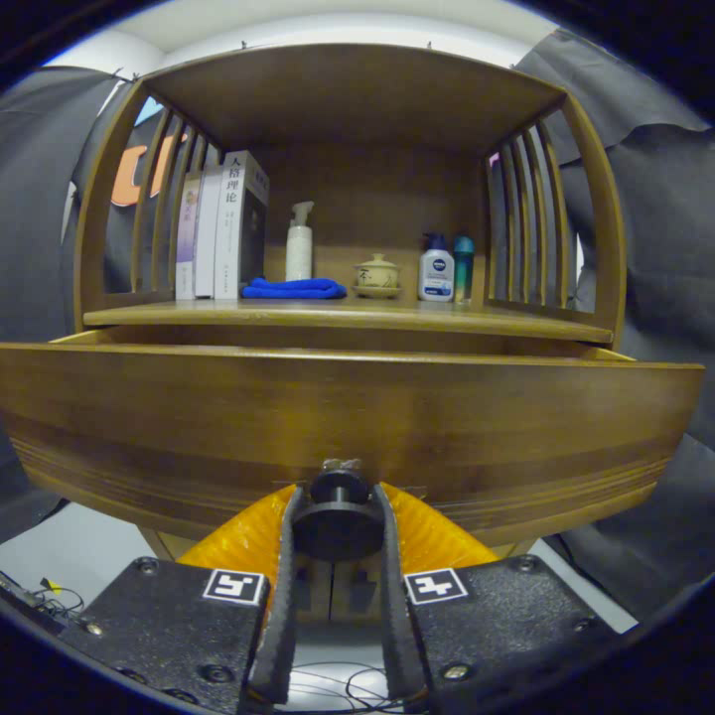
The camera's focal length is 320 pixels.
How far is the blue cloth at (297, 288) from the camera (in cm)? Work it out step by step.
Physical span ≈ 14.5 cm
Edge pixels: (243, 288), (345, 289)
Apparent span = √((345 − 243)² + (289 − 288)²) = 102 px
Distance from the camera = focal length × physical span / apparent span = 320 × 14.5 / 102 = 45.5 cm
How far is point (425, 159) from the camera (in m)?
0.495
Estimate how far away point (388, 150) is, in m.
0.492
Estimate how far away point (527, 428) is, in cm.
13.5
